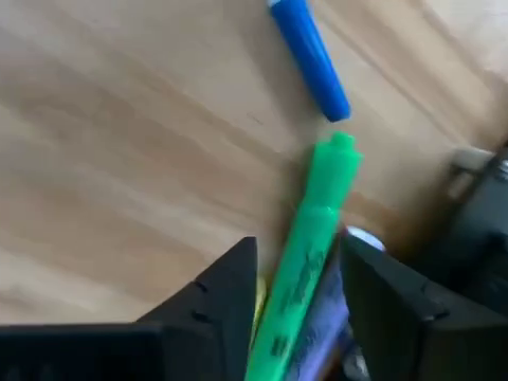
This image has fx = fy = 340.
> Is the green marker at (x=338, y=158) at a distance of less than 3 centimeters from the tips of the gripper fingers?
no
